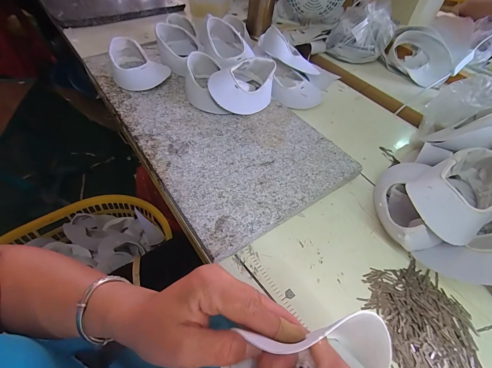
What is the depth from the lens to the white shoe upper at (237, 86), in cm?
53.5
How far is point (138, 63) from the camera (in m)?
0.538
